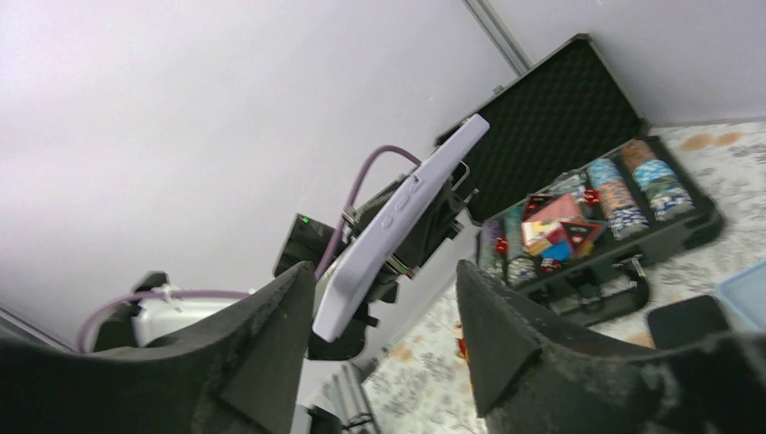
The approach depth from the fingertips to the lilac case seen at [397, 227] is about 3.1 centimetres.
